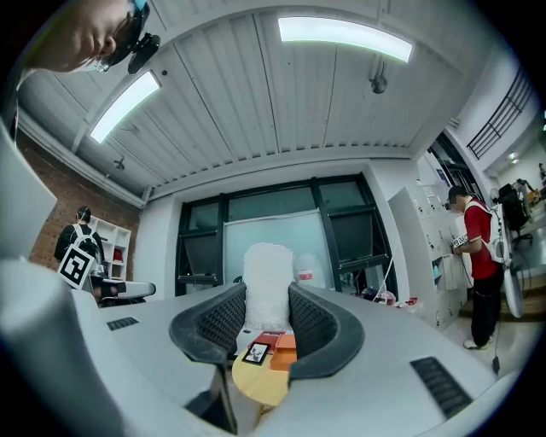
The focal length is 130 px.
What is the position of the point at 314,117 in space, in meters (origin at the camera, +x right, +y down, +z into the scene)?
(0.542, -1.303, 1.349)

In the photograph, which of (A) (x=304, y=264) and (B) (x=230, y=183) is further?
(B) (x=230, y=183)

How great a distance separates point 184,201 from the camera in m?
2.320

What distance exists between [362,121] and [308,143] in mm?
862

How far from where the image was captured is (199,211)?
241.4 centimetres

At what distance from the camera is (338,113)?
4.195ft

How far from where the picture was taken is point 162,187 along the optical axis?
84.04 inches

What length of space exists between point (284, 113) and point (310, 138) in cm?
56.3

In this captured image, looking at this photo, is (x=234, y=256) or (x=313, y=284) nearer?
(x=313, y=284)

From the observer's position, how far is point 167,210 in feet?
6.630

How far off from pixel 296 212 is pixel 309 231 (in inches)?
14.08

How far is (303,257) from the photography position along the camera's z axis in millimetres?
1240

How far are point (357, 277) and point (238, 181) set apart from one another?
253.9 centimetres

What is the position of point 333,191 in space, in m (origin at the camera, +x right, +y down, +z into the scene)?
(1.081, -0.495, 2.126)

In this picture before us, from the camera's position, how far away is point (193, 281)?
1.801m

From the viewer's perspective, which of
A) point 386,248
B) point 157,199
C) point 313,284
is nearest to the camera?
point 313,284

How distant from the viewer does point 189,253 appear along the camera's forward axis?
212.7cm
